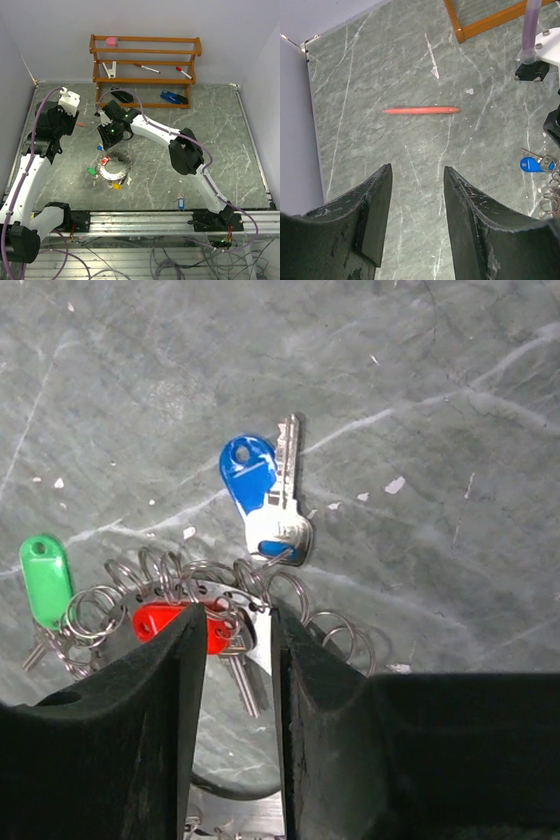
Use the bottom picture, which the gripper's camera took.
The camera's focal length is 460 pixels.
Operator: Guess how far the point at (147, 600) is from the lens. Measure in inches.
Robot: 8.0 in
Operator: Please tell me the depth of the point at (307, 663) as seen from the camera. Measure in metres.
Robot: 0.092 m
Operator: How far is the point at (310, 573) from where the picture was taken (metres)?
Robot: 0.174 m
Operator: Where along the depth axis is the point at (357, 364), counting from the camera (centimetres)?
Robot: 14.3 cm
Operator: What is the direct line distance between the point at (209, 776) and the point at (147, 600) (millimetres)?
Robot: 101 mm
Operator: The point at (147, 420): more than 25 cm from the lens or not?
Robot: no
